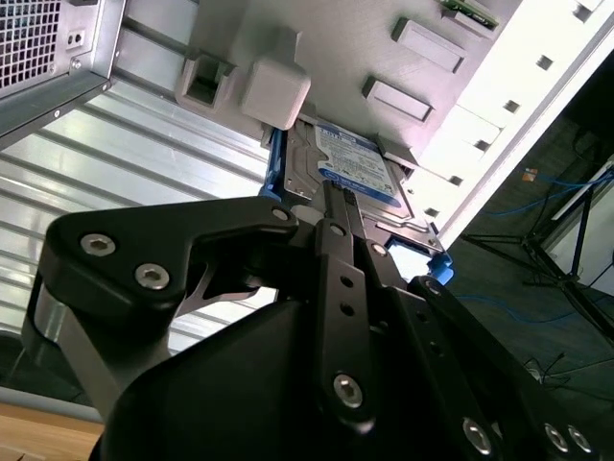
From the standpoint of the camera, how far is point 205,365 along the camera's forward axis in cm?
6.5

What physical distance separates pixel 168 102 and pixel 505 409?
32.4 centimetres

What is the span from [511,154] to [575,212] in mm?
1084

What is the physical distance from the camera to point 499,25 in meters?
0.265

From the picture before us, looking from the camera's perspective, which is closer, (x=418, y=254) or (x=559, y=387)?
(x=418, y=254)

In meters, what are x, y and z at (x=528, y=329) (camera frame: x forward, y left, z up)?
(1.662, -0.981, -0.448)

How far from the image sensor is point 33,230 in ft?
1.287

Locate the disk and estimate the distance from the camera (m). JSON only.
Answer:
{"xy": [357, 163], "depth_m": 0.270}

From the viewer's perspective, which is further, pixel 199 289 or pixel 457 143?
pixel 457 143

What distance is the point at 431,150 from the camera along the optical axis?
35.2 cm

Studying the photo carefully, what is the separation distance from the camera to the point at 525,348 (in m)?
1.727

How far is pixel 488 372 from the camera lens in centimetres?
9.6

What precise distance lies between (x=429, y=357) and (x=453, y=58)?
27.9 centimetres

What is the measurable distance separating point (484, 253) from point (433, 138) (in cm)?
123.6

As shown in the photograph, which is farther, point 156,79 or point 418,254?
point 156,79

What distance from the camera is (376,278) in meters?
0.111

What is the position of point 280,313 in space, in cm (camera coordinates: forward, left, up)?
(8.5, 0.6, -1.9)

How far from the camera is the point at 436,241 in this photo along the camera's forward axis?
227 mm
